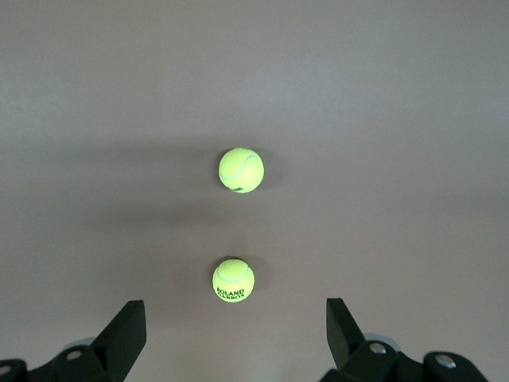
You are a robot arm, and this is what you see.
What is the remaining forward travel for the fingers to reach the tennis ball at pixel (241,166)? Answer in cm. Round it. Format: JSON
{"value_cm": 29}
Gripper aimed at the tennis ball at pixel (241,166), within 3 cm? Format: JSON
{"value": false}
